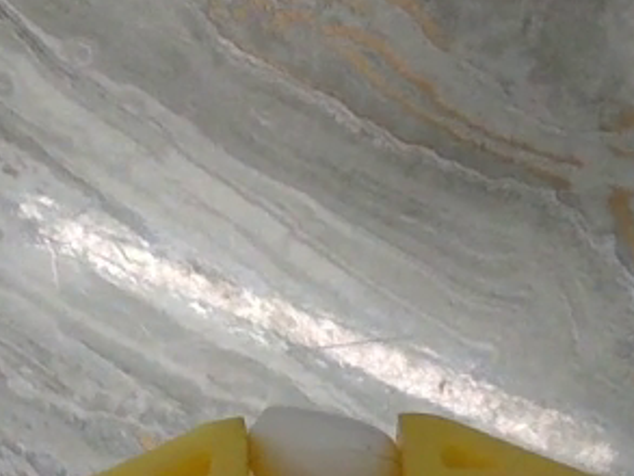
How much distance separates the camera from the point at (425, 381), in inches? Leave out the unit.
5.6
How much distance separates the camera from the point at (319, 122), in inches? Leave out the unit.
5.2
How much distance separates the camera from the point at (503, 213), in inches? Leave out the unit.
5.1
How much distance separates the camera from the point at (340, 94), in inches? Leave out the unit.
5.1
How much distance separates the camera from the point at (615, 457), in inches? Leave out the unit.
5.5
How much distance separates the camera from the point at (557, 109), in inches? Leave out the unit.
4.8
